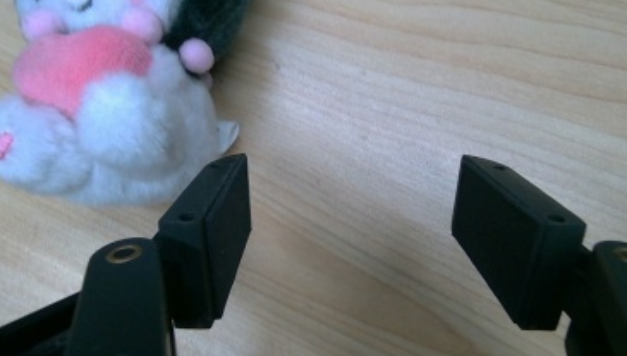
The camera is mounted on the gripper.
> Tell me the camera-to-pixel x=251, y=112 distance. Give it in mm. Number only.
139
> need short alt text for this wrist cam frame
Open black gripper over a wooden surface, fluffy toy at upper left
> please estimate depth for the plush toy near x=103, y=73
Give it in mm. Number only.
87
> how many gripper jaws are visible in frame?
two
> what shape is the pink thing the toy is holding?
looks like a heart, rounded
